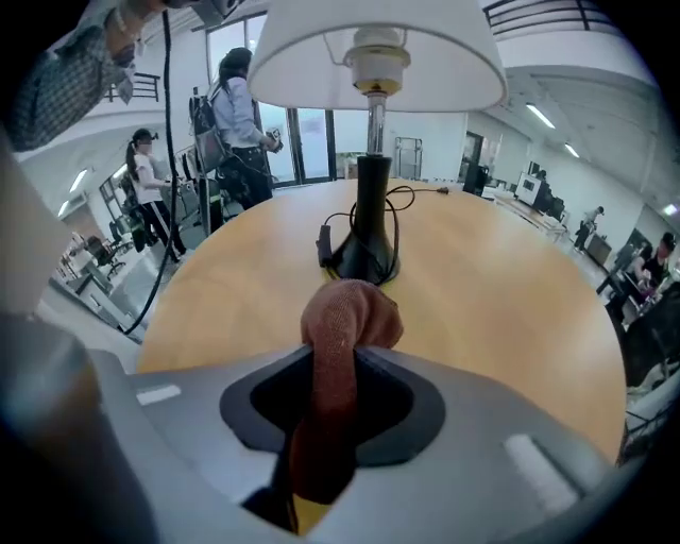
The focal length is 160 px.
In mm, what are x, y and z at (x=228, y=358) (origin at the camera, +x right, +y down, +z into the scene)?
(-99, 84, 118)

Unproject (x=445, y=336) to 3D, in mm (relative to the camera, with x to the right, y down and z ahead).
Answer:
(99, 63, 123)

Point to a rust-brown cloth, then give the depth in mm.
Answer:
(345, 318), 100 mm

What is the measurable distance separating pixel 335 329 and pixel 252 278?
0.15 metres

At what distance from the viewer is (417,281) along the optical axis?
17.9cm

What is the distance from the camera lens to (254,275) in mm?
201

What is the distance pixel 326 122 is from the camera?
2.62 metres

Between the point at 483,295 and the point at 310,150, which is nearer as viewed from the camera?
the point at 483,295

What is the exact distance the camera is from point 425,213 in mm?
330

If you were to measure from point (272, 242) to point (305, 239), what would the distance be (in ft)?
0.19

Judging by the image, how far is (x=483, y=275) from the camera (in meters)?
0.17

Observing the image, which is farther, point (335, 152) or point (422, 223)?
point (335, 152)

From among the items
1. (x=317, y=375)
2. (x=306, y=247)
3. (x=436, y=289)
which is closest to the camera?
(x=317, y=375)

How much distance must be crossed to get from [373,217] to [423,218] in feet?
0.65

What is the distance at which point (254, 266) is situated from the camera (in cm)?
21.7

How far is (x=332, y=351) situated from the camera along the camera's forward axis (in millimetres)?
92

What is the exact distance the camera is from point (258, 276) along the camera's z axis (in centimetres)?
19.9

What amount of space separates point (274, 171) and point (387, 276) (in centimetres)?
404.8

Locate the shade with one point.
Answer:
(377, 90)
